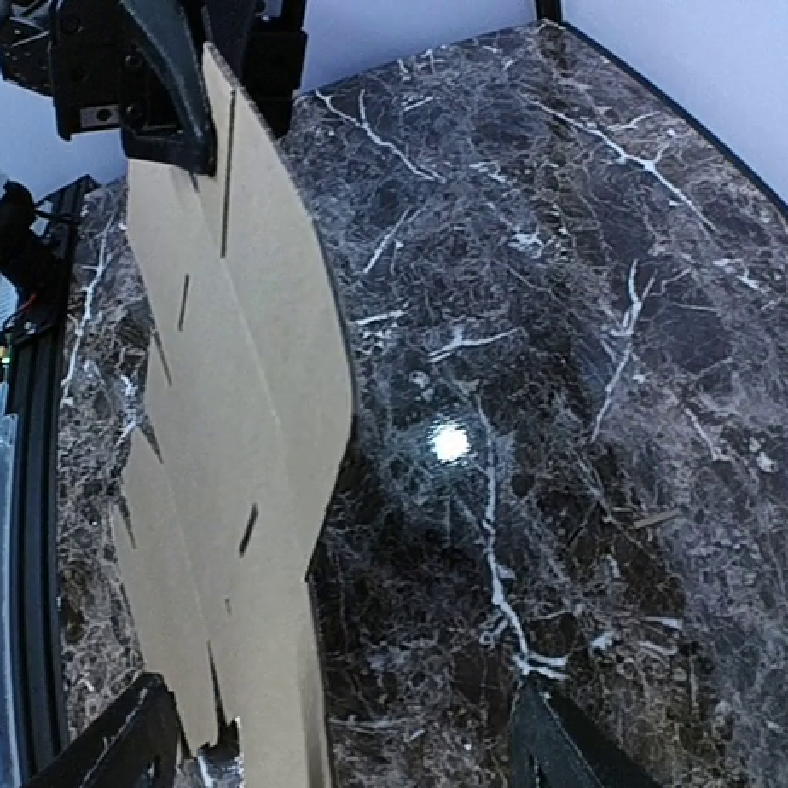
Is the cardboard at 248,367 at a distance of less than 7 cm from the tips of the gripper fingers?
No.

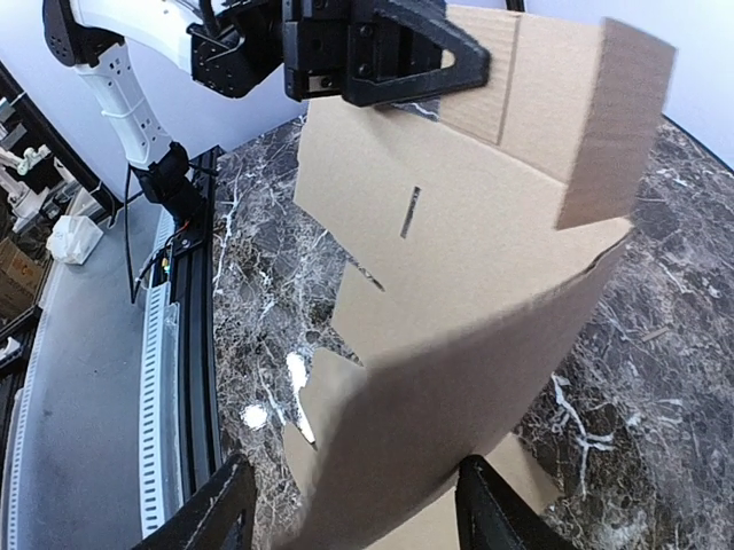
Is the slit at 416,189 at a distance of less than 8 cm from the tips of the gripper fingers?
No.

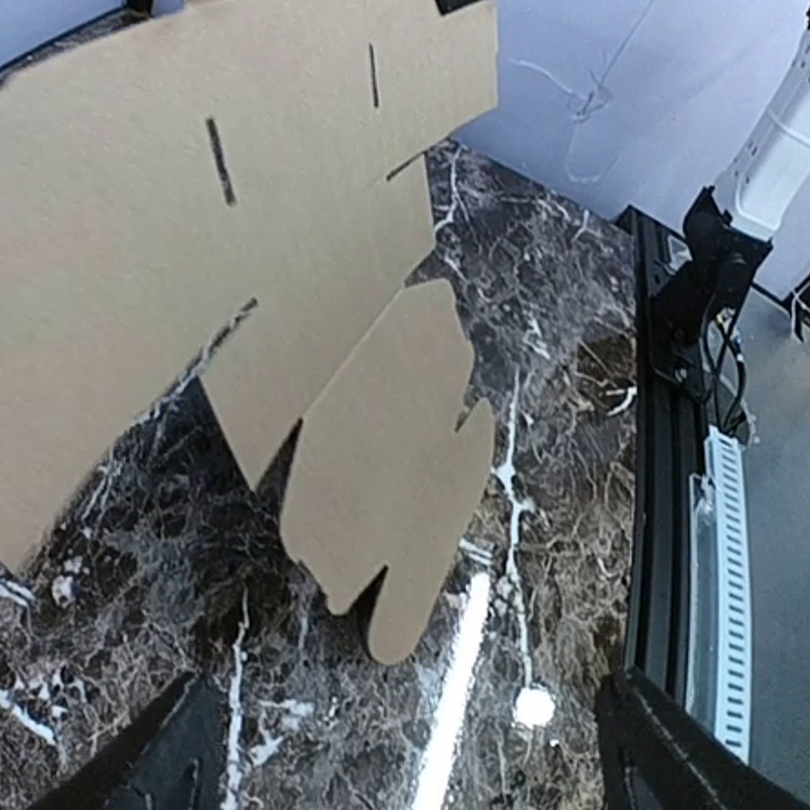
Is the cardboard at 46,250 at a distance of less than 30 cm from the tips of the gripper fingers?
Yes.

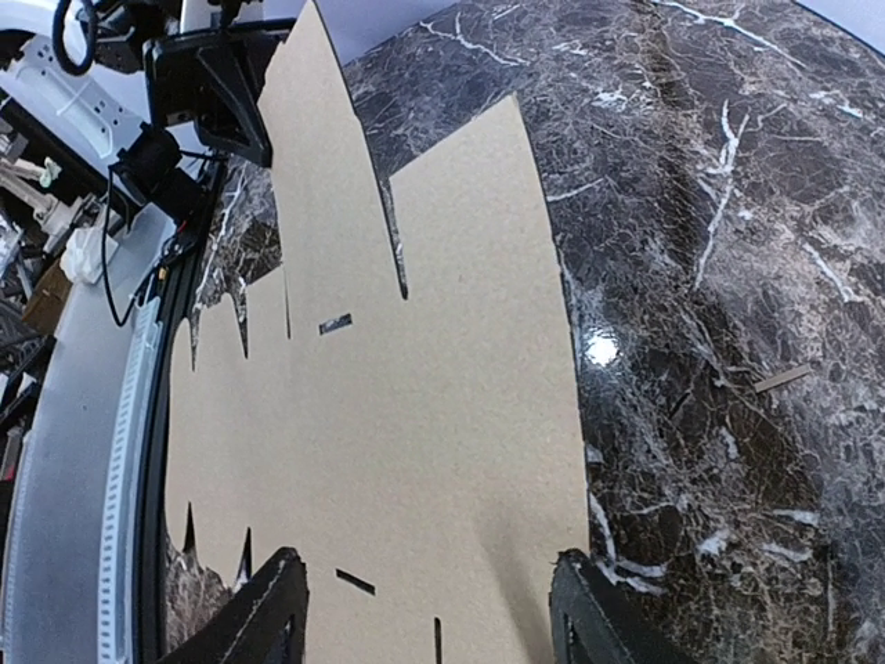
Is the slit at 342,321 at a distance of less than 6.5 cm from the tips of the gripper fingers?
No.

